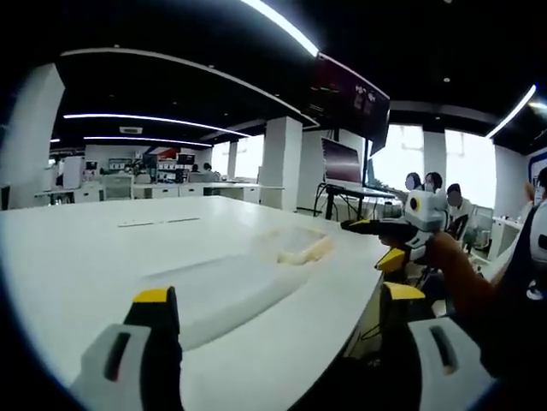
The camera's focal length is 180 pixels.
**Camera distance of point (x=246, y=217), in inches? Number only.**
27.6

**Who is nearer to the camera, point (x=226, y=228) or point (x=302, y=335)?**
point (x=302, y=335)

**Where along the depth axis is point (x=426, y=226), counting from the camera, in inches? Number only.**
9.0

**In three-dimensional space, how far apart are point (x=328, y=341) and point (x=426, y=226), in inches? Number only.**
9.5

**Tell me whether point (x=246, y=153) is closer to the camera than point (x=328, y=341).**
no

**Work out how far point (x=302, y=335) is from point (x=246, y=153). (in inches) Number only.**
242.3

